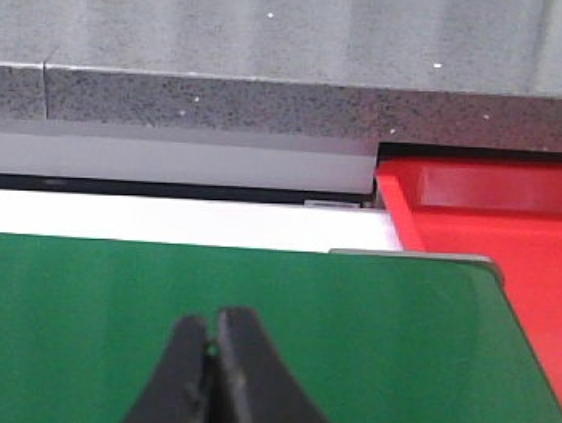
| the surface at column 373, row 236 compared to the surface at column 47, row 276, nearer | the surface at column 47, row 276 |
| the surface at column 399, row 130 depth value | 519 mm |
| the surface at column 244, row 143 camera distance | 534 mm |
